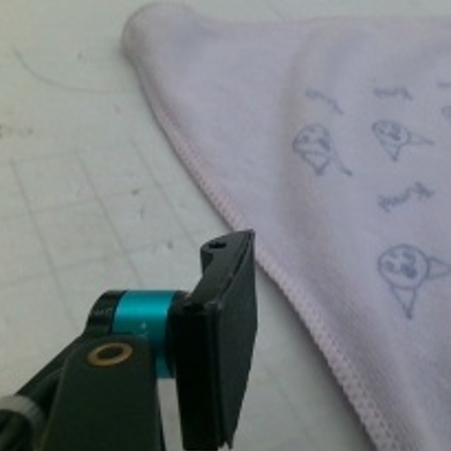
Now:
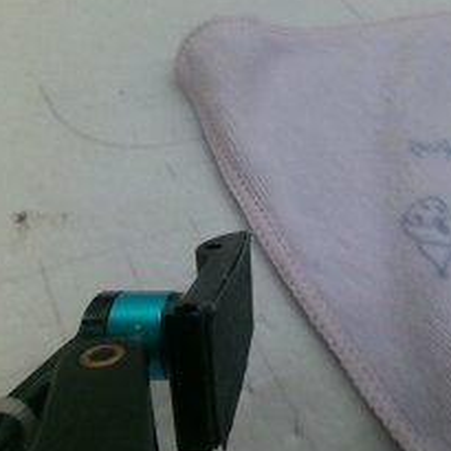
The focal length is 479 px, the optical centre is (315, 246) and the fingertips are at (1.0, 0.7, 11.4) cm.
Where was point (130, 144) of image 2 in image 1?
[85, 89]
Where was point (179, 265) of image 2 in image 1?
[121, 166]
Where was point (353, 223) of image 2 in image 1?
[255, 145]
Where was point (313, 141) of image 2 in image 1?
[231, 95]
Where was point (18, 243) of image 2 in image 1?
out of view
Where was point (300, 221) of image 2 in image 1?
[217, 146]
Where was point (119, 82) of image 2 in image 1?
[78, 48]
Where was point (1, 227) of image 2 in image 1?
out of view
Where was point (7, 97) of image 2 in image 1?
out of view
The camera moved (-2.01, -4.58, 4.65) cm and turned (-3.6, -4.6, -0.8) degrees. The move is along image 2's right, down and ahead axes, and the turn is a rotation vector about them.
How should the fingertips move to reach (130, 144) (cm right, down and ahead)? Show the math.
Same point in image 1: (85, 89)
Lens distortion: small
Corrected for the turn = (85, 89) rotated by (3.6, 4.6, 0.8) degrees = (128, 58)
Parallax in y = 58 - 144 = -86 px
Pixels from centre = 58 - 246 = -188 px
Depth = (focal length × move down - pixels from centre × move ahead) / parallax = (479 × (-4.58) - (-188) × 4.65) / (-86) = (-2193.82 - (-874.2)) / (-86) = -1319.62 / (-86) = 15.3 cm
Right of the camera = (x - centre x) × depth / focal length = (130 - 315) × 15.3 / 479 = -5.9 cm
Down from the camera = (y - centre y) × depth / focal length = (144 - 246) × 15.3 / 479 = -3.3 cm
Offset = (right, down, depth) - fingertips = (-5.9, -3.3, 15.3) - (1.0, 0.7, 11.4) = (-6.9, -4.0, 3.9) cm
Is that point where the fingertips would close? no
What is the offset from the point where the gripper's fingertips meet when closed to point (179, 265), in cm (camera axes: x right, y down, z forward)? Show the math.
Same point in image 1: (121, 166)
Lens distortion: small
Corrected for the turn = (121, 166) rotated by (3.6, 4.6, 0.8) degrees = (164, 135)
Parallax in y = 135 - 265 = -130 px
Pixels from centre = 135 - 246 = -111 px
Depth = (focal length × move down - pixels from centre × move ahead) / parallax = (479 × (-4.58) - (-111) × 4.65) / (-130) = (-2193.82 - (-516.15)) / (-130) = -1677.67 / (-130) = 12.9 cm
Right of the camera = (x - centre x) × depth / focal length = (179 - 315) × 12.9 / 479 = -3.7 cm
Down from the camera = (y - centre y) × depth / focal length = (265 - 246) × 12.9 / 479 = 0.5 cm
Offset = (right, down, depth) - fingertips = (-3.7, 0.5, 12.9) - (1.0, 0.7, 11.4) = (-4.7, -0.2, 1.5) cm
Is that point where the fingertips would close? maybe
